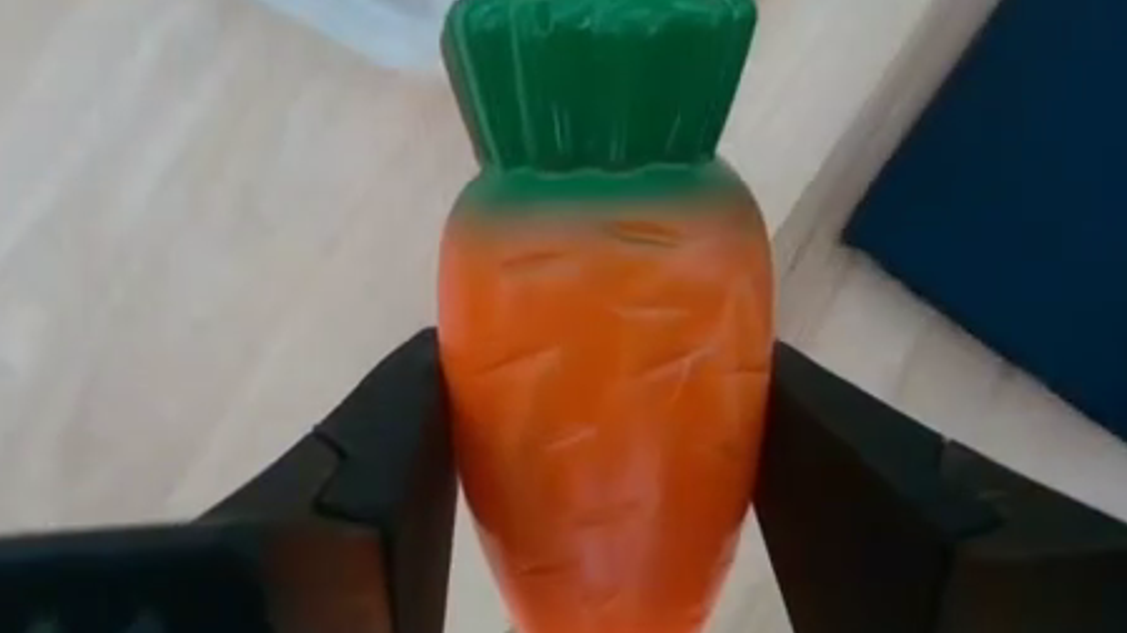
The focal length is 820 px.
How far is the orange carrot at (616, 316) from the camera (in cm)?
8.7
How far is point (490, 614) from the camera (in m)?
0.214
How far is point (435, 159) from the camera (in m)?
0.212
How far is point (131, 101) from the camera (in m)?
0.211
